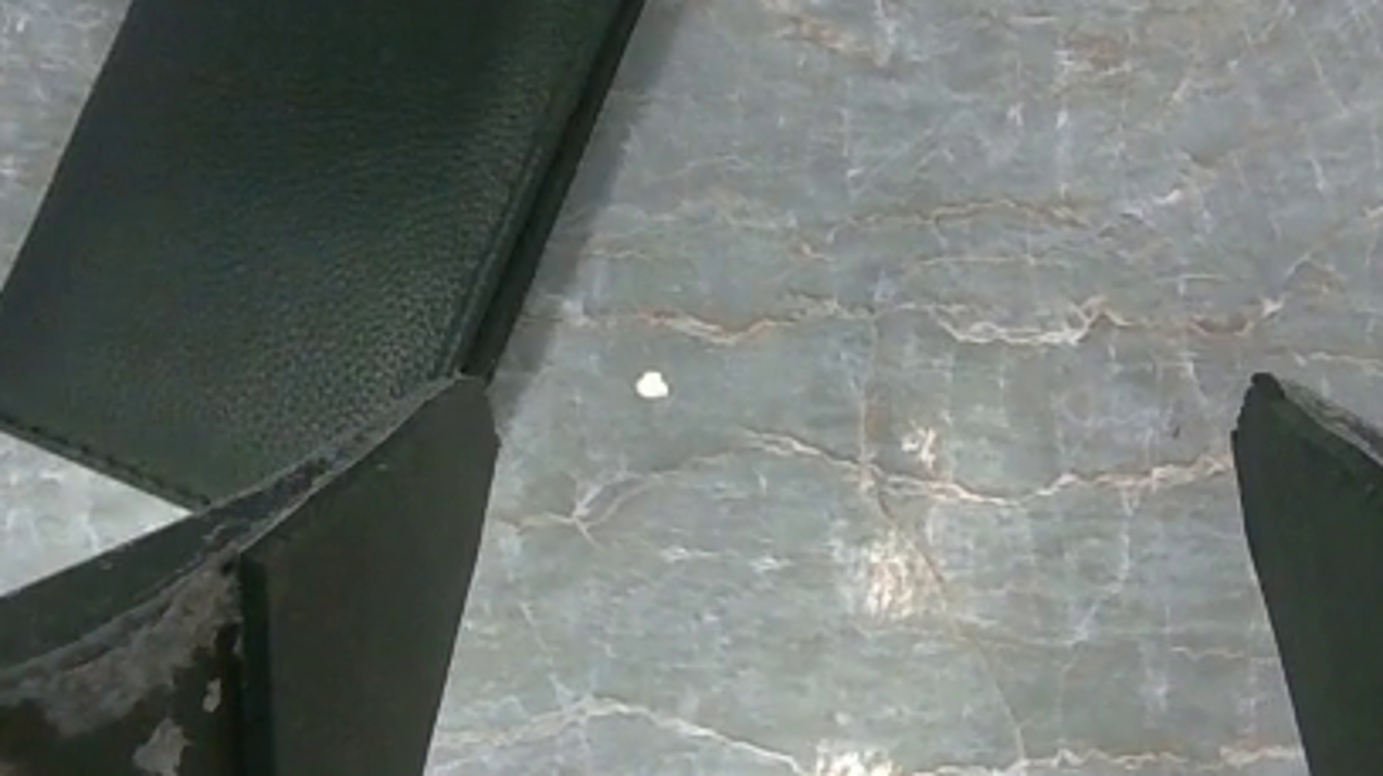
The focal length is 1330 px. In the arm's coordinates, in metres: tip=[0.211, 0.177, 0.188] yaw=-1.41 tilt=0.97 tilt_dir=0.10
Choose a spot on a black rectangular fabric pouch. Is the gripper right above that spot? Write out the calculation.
Black rectangular fabric pouch: pixel (296, 215)
Going straight down, the gripper lands at: (806, 389)
Error right in the image ~ -0.114 m
Error up in the image ~ 0.040 m
Image right, in the arm's axes = (cos(yaw), sin(yaw)) = (cos(-1.41), sin(-1.41)) = (0.160, -0.987)
Image up, in the arm's axes = (-sin(yaw), cos(yaw)) = (0.987, 0.160)
Move = error right * image right + error up * image up = -0.114 * (0.160, -0.987) + 0.040 * (0.987, 0.160) = (0.021, 0.119) m
New position = tip + move = (0.211, 0.177) + (0.021, 0.119) = (0.232, 0.296) m
Distance to move = sqrt(0.021**2 + 0.119**2) = 0.121 m
Lined up (within 0.02 m)? 0.121 >= 0.02, so no
